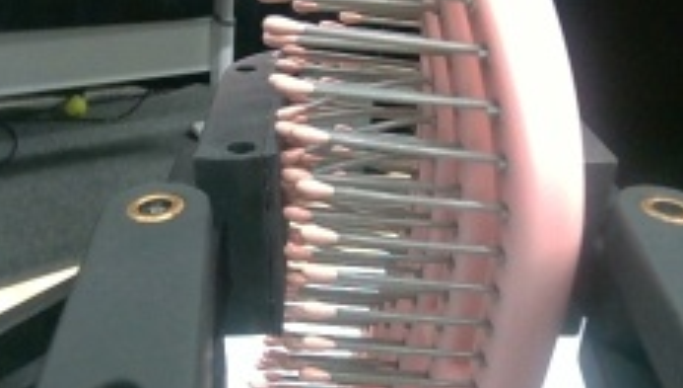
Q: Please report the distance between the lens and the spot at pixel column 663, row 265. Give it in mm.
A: 72
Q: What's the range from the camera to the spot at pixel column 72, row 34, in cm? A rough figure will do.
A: 153
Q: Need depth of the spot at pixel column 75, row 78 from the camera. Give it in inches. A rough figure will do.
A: 62
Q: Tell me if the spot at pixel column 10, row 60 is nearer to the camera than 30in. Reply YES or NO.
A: NO
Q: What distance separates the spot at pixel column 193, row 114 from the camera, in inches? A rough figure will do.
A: 81
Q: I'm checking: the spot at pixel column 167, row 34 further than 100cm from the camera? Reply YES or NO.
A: YES
